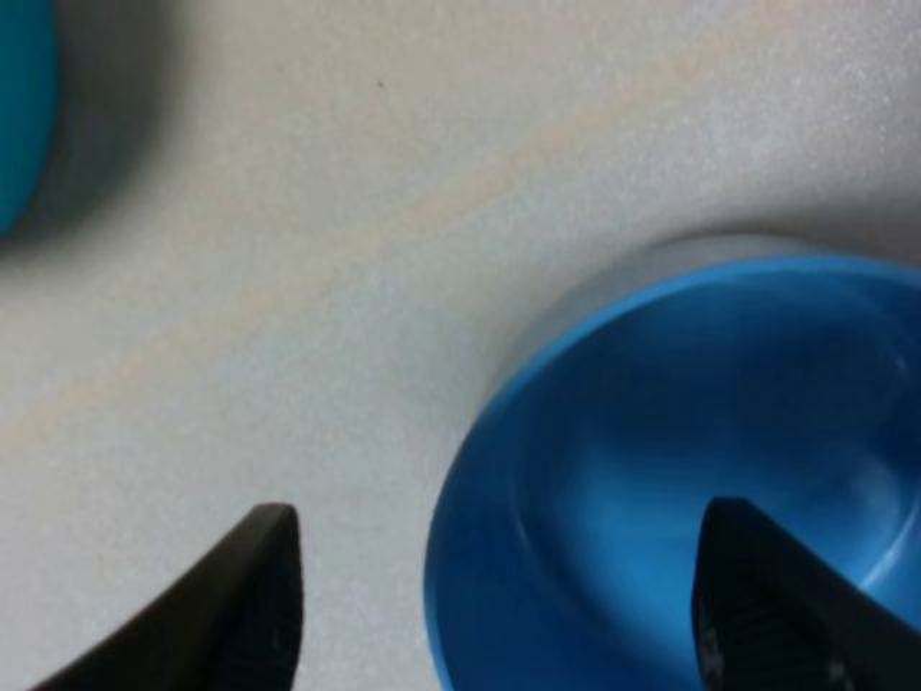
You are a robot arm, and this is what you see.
What distance along the pointing axis separates the jaws from the blue bowl at (677, 477), in inches?

2.4 inches or so.

sideways offset the blue bowl at (677, 477) vs gripper
Report lengths in inches.

Approximately 1.7 inches right.

